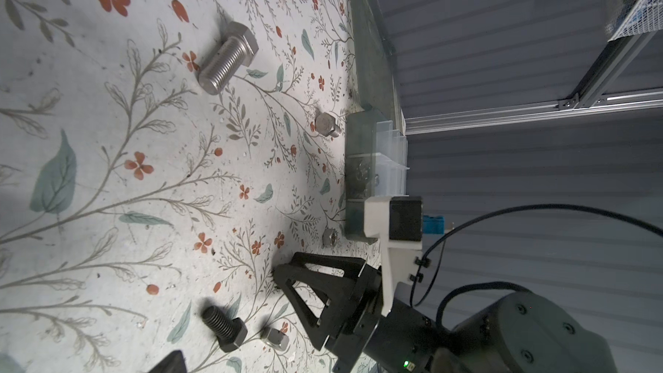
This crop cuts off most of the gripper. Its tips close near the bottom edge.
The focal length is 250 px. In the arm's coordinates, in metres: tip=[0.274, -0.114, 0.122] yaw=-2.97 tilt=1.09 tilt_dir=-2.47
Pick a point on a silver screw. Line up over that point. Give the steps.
Silver screw: pixel (238, 50)
Where the gripper would land: (147, 310)
Gap right in the image ≈ 0.051 m
Gap up in the image ≈ 0.163 m
Image right, in the arm's axes = (cos(yaw), sin(yaw)) = (cos(-2.97), sin(-2.97)) = (-0.985, -0.171)
Image up, in the arm's axes = (-sin(yaw), cos(yaw)) = (0.171, -0.985)
Move = gap right × image right + gap up × image up = 0.051 × (-0.985, -0.171) + 0.163 × (0.171, -0.985) = (-0.022, -0.169) m
New position = tip + move = (0.274, -0.114) + (-0.022, -0.169) = (0.252, -0.283) m
Length of the move = √((-0.022)² + (-0.169)²) = 0.170 m
Lined up to begin with (within 0.02 m)? 0.170 ≥ 0.02, so no
